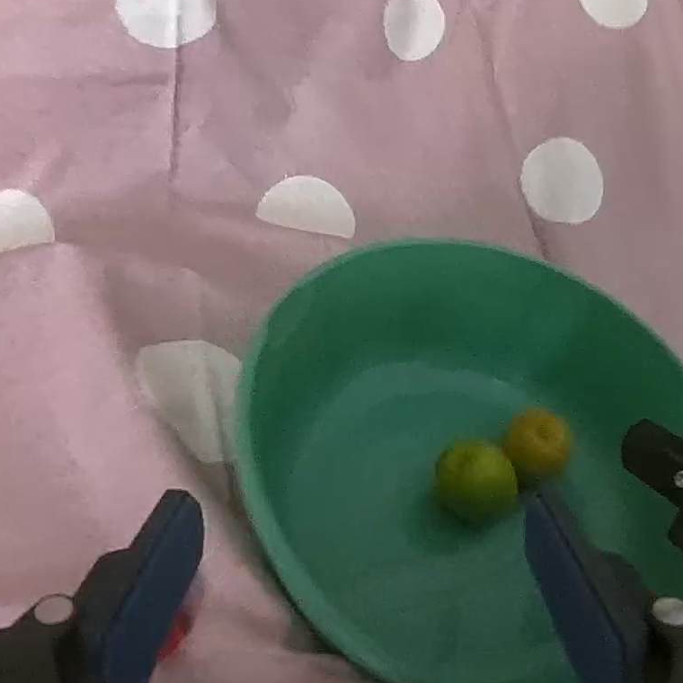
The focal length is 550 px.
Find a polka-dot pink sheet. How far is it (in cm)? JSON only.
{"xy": [21, 81], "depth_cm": 24.2}
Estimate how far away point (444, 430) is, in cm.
27.3
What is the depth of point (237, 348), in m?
0.28
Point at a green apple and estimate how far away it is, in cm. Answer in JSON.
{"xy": [475, 483], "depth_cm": 22.6}
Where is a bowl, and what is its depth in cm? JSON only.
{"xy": [395, 352], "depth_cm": 27.9}
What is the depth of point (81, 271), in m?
0.25
